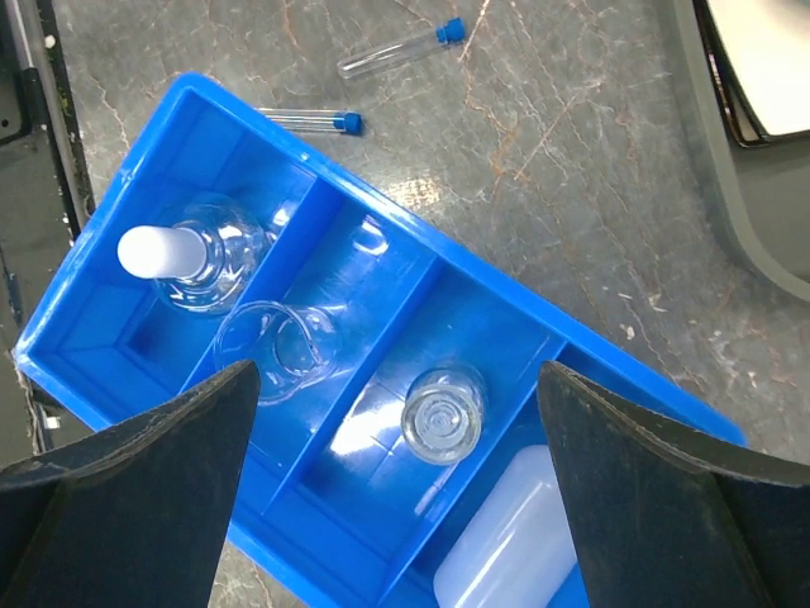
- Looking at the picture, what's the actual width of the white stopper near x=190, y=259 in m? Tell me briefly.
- About 0.028 metres.
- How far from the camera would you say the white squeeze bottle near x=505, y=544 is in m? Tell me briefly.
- Around 0.267 metres.
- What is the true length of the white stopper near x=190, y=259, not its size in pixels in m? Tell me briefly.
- It's 0.046 metres long.
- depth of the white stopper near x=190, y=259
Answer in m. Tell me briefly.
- Close to 0.271 metres.
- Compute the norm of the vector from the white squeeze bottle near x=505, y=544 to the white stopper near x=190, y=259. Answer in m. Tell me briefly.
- That's roughly 0.232 metres.
